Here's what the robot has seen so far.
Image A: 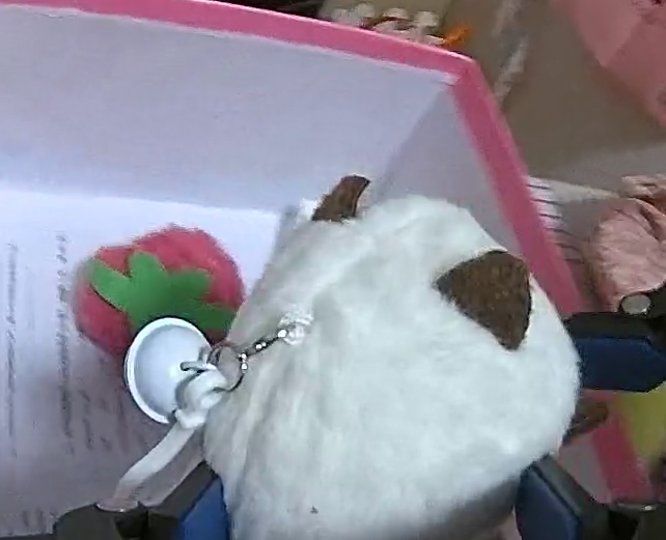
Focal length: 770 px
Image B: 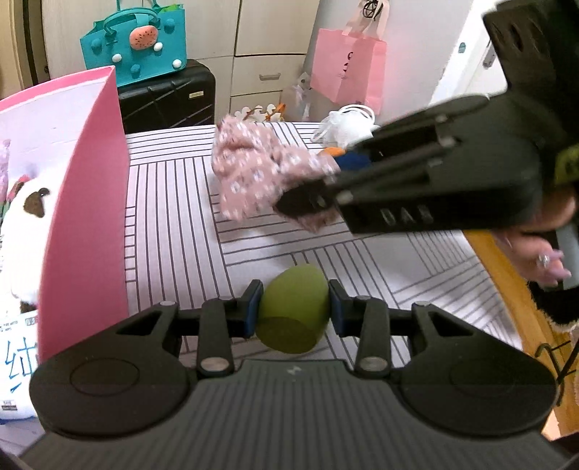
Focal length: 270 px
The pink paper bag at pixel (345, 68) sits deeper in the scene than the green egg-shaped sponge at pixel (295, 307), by 67.1 cm.
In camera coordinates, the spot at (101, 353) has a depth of 5.2 cm.
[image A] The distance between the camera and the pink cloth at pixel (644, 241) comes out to 38.1 cm.
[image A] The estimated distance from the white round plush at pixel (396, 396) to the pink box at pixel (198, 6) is 18.4 cm.
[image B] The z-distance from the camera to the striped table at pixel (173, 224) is 21.7 cm.
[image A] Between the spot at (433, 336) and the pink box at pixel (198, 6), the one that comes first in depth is the spot at (433, 336).
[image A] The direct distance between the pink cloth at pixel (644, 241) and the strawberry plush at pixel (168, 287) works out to 24.7 cm.
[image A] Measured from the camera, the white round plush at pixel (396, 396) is 12.8 cm away.
